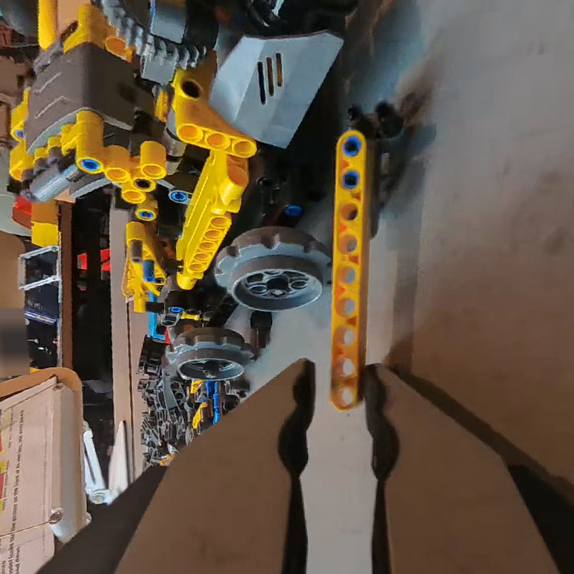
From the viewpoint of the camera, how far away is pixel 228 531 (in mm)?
75

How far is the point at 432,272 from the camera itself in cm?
13.7

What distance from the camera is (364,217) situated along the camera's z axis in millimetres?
142

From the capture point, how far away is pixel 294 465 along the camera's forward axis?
10.0 centimetres

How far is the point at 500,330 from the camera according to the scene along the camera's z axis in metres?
0.11

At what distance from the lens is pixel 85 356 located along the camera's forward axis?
2048mm

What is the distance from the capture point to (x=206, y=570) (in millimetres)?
69

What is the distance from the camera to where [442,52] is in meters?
0.15
